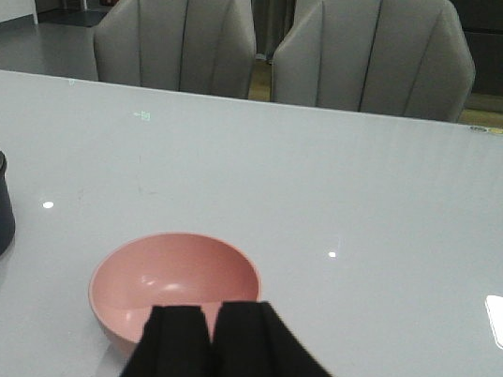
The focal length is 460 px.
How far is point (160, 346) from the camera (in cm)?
9.4
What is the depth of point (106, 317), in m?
0.359
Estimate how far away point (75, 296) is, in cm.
42.7
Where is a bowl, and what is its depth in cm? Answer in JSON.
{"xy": [169, 269], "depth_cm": 41.1}
